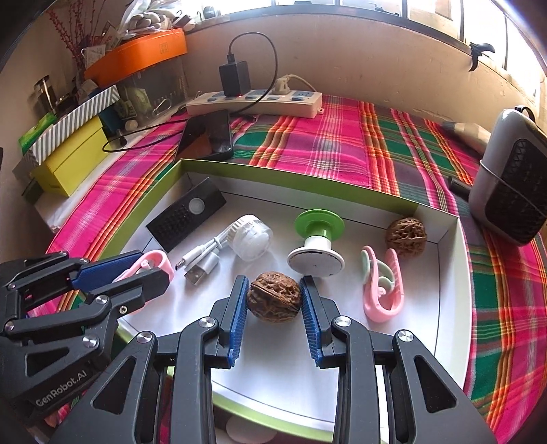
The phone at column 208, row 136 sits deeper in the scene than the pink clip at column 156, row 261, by 5.1 inches.
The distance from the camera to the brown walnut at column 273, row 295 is 4.1 inches.
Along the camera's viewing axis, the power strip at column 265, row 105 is 11.7 inches out.
